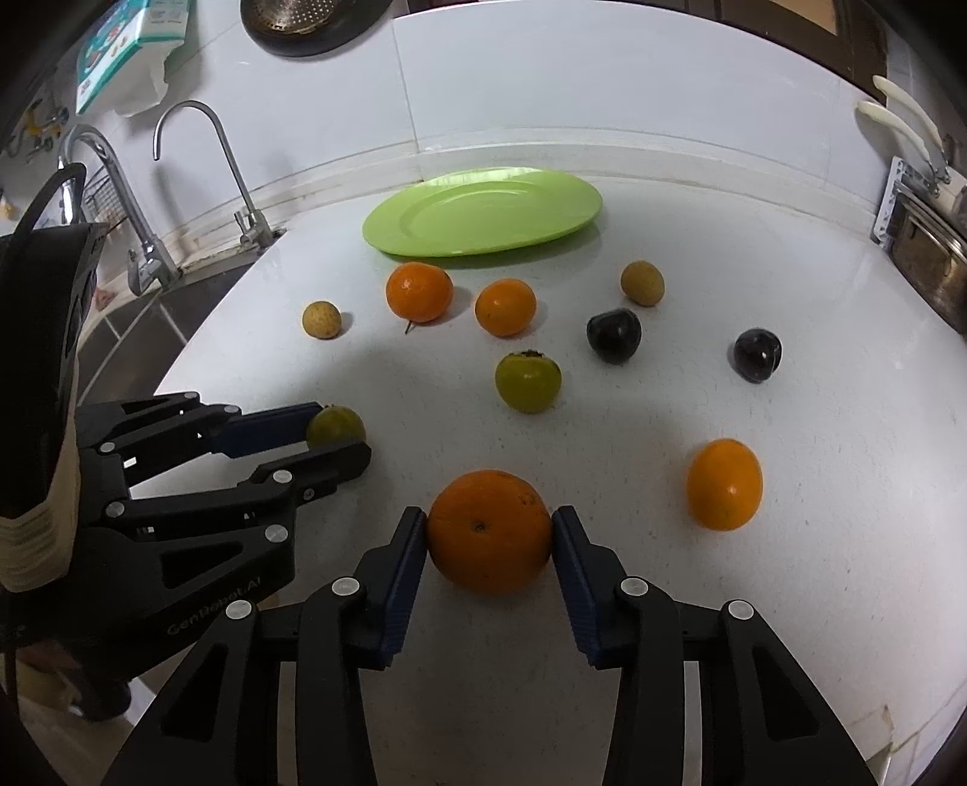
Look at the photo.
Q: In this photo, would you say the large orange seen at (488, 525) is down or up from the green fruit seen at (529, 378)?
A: Down.
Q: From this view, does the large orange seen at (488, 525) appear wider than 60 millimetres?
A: No.
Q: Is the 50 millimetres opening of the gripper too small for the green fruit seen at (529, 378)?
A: No.
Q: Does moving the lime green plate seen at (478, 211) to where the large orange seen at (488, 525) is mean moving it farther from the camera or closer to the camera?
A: Closer.
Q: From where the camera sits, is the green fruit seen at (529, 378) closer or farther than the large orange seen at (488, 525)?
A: Farther.
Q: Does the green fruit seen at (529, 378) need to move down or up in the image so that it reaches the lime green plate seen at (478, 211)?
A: Up.
